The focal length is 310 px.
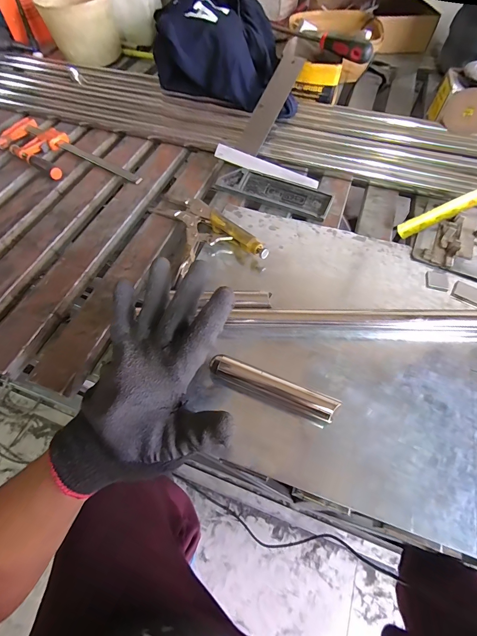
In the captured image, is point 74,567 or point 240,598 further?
point 240,598

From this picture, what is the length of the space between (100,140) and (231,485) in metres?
1.027

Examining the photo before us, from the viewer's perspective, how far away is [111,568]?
0.505 metres

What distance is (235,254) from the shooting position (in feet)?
1.439

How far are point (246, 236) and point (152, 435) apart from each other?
0.275m

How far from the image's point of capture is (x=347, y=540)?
3.183 ft

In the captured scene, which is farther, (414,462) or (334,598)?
(334,598)

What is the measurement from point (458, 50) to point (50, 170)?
2.806 ft

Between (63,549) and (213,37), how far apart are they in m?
0.900

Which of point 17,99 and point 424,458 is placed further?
point 17,99

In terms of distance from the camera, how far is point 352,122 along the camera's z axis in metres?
0.608

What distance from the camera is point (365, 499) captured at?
0.934 ft

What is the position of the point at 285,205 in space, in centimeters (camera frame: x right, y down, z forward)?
(7.2, -17.4, 48.3)

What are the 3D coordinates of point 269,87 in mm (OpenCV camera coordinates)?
(53, -400, 539)

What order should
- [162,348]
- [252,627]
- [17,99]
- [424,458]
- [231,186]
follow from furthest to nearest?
[252,627]
[17,99]
[231,186]
[424,458]
[162,348]

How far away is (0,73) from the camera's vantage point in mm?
693

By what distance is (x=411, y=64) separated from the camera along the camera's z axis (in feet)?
2.423

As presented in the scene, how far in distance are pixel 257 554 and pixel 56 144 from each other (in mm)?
1160

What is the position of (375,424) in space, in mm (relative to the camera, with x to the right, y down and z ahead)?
(136, 106, 319)

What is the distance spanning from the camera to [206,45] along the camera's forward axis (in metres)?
0.543

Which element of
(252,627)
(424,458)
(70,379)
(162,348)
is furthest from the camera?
(252,627)

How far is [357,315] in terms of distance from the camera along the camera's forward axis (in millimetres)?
361

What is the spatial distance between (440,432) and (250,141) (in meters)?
0.486
